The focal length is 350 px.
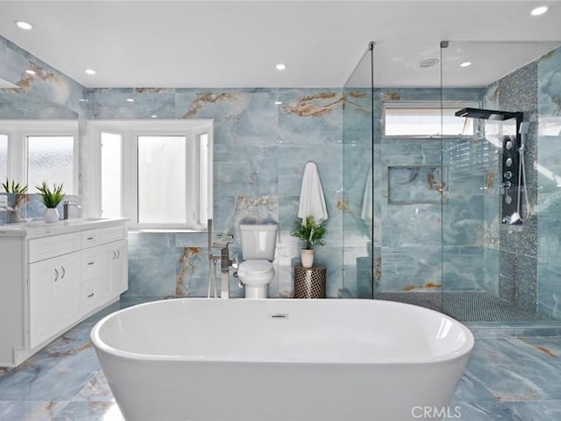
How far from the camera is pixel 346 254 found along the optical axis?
3.52 meters

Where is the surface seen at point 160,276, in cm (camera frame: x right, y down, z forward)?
(-127, 69, 367)

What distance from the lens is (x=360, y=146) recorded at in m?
3.13

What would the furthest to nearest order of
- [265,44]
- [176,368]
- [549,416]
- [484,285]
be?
[484,285] → [265,44] → [549,416] → [176,368]

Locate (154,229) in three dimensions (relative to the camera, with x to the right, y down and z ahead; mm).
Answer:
(-1381, 211, 3801)

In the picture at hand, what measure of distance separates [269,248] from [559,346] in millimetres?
2423

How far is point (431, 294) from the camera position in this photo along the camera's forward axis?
10.7 ft

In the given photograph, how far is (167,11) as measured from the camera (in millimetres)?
2176

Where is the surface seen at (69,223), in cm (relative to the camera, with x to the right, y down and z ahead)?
(-167, 11, 274)

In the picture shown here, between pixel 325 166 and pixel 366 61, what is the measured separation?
3.77 ft

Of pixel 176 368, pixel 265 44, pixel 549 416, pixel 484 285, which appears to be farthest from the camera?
pixel 484 285

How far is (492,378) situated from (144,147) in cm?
371

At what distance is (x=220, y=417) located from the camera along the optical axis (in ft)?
4.20

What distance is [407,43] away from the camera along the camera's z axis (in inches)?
106

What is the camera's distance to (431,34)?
8.45 ft

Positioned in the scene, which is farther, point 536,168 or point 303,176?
point 303,176

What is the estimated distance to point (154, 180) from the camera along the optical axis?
389 cm

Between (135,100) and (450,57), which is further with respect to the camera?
(135,100)

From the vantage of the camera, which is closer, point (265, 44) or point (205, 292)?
point (265, 44)

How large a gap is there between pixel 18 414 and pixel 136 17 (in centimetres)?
235

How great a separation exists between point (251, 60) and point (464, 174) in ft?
6.92

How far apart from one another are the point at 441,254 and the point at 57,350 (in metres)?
3.23

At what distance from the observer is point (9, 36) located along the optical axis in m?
2.45
